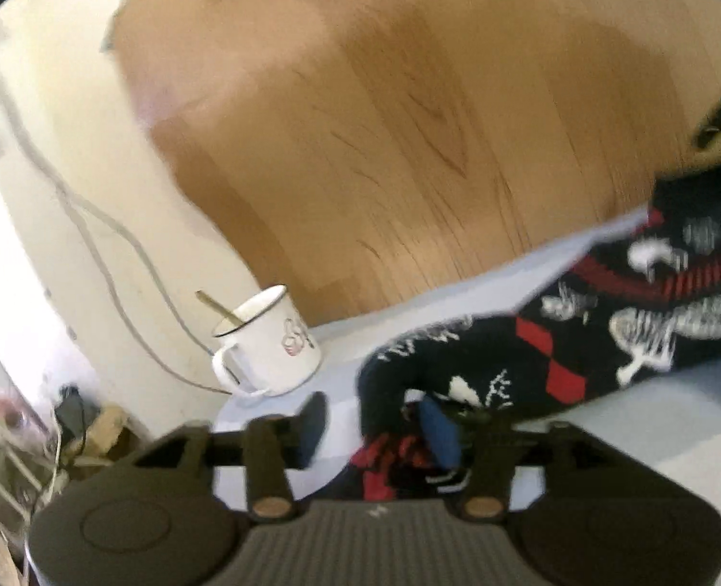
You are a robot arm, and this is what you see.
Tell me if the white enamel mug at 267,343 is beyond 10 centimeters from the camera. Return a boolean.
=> true
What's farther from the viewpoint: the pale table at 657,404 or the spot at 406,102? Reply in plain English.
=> In terms of distance to the camera, between the pale table at 657,404 and the spot at 406,102 the larger belongs to the spot at 406,102.
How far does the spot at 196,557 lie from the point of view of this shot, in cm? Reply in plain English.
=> Relative to the camera, the spot at 196,557 sits at a depth of 4.1 centimeters.
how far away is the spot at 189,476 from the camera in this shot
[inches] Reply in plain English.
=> The spot at 189,476 lies at roughly 2.4 inches from the camera.
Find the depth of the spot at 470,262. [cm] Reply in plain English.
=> Along the camera's viewing axis, the spot at 470,262 is 34.5 centimeters out.
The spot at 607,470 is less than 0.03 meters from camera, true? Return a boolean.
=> false
